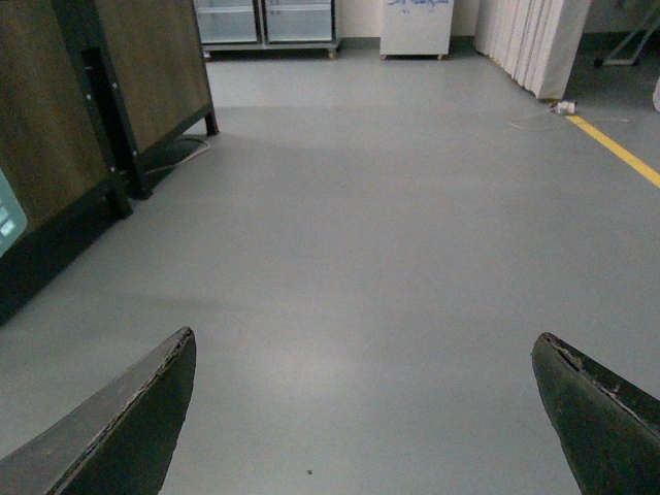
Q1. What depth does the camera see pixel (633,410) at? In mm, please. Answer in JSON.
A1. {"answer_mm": 70}

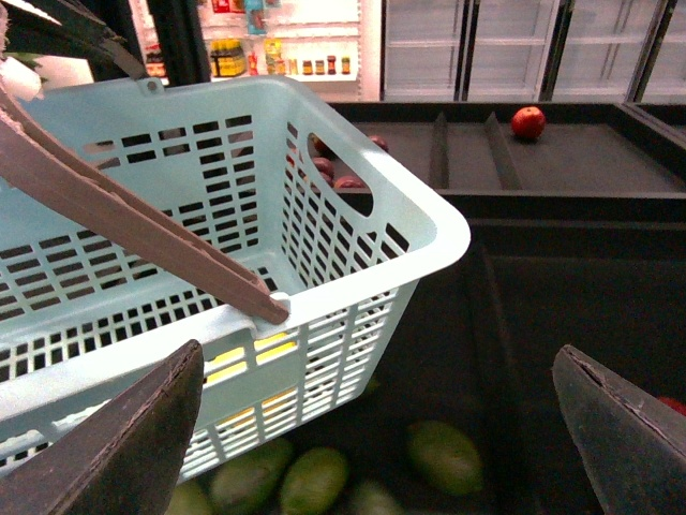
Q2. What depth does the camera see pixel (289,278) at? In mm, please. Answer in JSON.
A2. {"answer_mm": 457}

